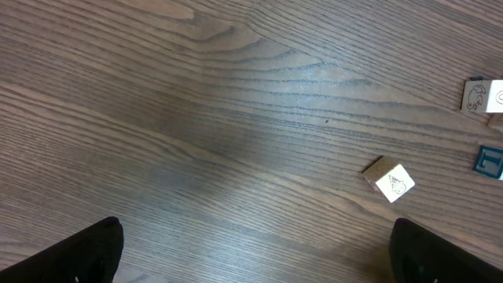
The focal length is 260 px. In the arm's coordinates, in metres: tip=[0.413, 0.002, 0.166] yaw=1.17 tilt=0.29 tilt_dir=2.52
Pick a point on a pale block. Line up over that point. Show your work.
Pale block: pixel (482, 95)
Where the gripper would land: (240, 145)
Offset right in the image ≈ 0.232 m
Offset up in the image ≈ 0.054 m
Image right, in the arm's axes = (cos(yaw), sin(yaw)) = (cos(1.17), sin(1.17)) = (0.390, 0.921)
Image up, in the arm's axes = (-sin(yaw), cos(yaw)) = (-0.921, 0.390)
Move = offset right · image right + offset up · image up = 0.232 · (0.390, 0.921) + 0.054 · (-0.921, 0.390) = (0.041, 0.235) m
New position = tip + move = (0.413, 0.002) + (0.041, 0.235) = (0.454, 0.237) m
Length of the move = √(0.041² + 0.235²) = 0.239 m
Lined up before the move (within 0.02 m)? 0.239 ≥ 0.02, so no
